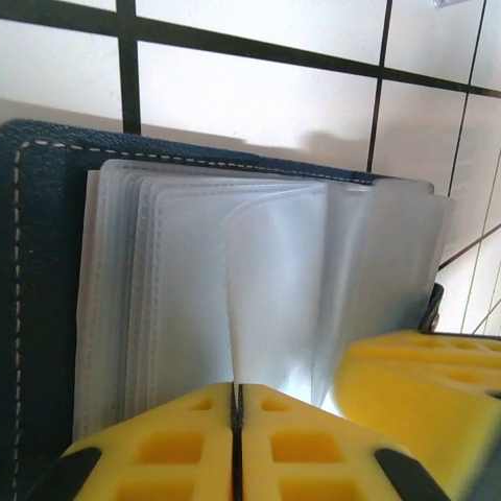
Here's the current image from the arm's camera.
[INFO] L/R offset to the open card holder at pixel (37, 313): 34 millimeters left
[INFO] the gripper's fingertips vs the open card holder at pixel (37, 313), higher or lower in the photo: lower
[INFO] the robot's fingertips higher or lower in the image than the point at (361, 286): lower
